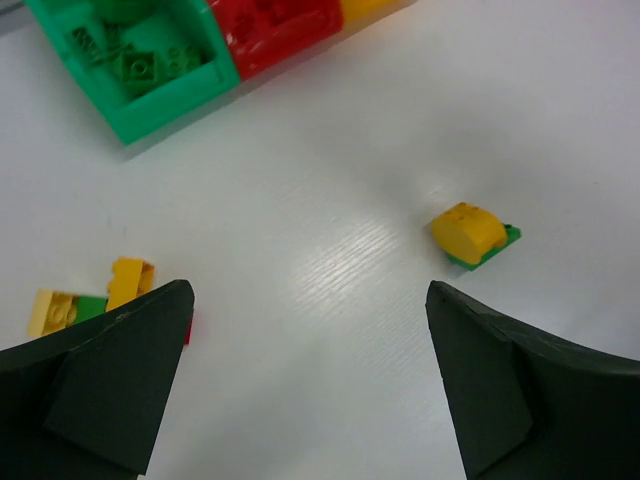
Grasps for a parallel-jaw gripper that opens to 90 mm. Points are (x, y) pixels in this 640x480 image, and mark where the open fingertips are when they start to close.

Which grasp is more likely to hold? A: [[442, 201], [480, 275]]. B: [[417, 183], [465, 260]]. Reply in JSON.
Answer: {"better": "A", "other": "finger_hits_object"}

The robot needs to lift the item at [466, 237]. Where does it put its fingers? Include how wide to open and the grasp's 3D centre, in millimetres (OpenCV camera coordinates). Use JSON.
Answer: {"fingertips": [[458, 191], [501, 266]], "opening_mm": 79, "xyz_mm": [145, -16, 360]}

